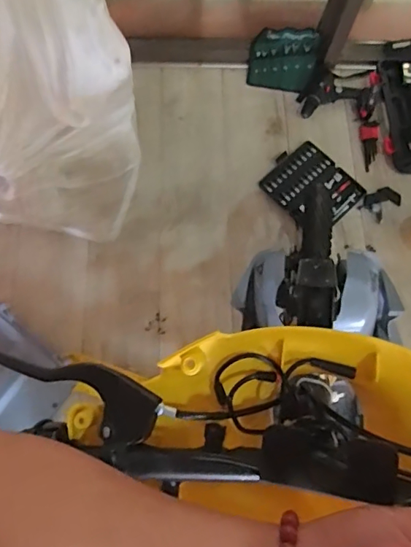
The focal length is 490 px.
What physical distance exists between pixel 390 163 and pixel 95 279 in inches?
36.57

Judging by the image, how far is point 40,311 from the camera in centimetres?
136.5

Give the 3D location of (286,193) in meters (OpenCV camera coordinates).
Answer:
(0.236, -0.234, 1.413)

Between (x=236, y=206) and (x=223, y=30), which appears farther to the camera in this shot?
(x=223, y=30)

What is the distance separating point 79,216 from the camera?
132.8cm

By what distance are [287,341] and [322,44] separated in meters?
1.31

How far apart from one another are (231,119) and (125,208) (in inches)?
18.18

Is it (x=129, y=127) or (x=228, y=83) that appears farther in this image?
(x=228, y=83)

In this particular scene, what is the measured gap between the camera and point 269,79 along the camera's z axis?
150.5 centimetres

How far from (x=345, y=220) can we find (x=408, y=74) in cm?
53.5

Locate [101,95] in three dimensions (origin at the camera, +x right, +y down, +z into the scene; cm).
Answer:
(-21.5, -36.6, 97.7)

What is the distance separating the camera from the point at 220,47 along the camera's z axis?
58.58 inches

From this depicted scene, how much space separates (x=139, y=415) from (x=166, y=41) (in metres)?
1.37

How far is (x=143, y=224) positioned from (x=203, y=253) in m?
0.19

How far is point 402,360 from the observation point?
1.230 ft

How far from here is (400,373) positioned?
14.99 inches

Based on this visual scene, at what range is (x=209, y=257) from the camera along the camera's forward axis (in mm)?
1401

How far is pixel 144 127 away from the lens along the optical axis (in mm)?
1448

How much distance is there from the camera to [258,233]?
55.39 inches

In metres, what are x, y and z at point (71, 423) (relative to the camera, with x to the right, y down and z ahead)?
(-0.103, 0.115, 0.398)

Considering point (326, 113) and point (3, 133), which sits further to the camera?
point (326, 113)

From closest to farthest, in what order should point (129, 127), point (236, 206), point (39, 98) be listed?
point (39, 98) < point (129, 127) < point (236, 206)

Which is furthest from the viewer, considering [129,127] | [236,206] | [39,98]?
[236,206]
